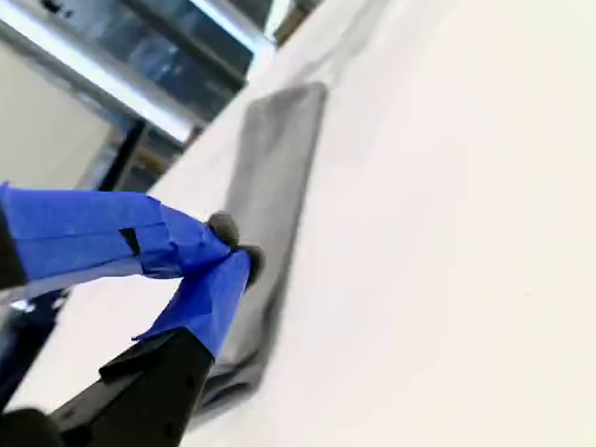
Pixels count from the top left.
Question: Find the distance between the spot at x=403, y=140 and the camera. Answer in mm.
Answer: 255 millimetres.

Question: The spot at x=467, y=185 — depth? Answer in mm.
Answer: 208 millimetres.

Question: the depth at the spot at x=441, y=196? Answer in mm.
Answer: 215 millimetres.

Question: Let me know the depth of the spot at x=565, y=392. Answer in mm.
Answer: 143 millimetres.

